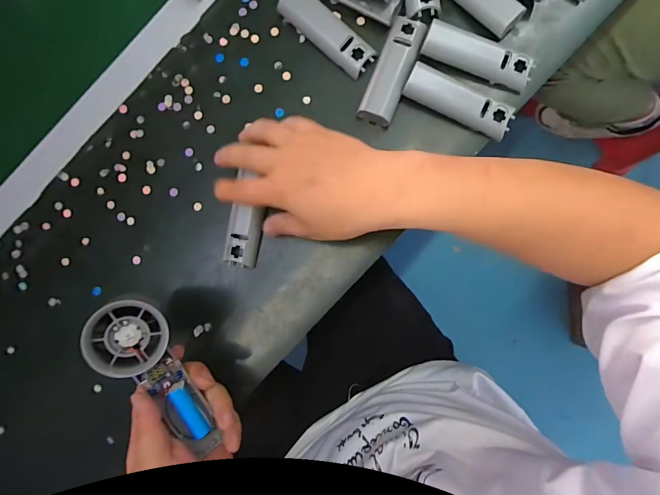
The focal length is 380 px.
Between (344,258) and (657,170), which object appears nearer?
(344,258)

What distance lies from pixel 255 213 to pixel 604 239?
28.7cm

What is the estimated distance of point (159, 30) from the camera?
405 mm

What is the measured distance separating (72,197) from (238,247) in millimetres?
190

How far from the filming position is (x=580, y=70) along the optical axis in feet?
1.919

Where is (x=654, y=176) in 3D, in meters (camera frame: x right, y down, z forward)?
(0.930, -0.204, 1.082)

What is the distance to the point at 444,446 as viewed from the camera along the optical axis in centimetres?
36.8

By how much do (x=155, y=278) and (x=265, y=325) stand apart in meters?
0.126

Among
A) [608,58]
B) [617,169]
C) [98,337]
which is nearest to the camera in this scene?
[98,337]

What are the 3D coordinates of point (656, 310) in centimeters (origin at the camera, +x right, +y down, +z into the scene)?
(20.6, 4.0, 23.8)

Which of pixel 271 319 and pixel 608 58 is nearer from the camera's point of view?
pixel 271 319

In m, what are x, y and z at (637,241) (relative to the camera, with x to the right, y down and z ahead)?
(0.215, -0.004, 0.264)

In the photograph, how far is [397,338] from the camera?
0.625m

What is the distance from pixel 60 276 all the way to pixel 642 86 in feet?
3.309

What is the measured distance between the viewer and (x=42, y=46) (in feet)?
2.557

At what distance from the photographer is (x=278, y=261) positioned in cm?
37.5

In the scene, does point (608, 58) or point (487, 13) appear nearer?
point (487, 13)

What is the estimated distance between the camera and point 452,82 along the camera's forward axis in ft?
1.140

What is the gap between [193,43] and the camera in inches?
15.24

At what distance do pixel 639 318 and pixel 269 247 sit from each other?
29.6 centimetres

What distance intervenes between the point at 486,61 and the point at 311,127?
0.180 m

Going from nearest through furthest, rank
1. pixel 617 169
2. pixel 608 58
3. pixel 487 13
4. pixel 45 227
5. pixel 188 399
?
1. pixel 188 399
2. pixel 487 13
3. pixel 45 227
4. pixel 608 58
5. pixel 617 169

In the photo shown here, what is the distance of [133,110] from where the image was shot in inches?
15.44
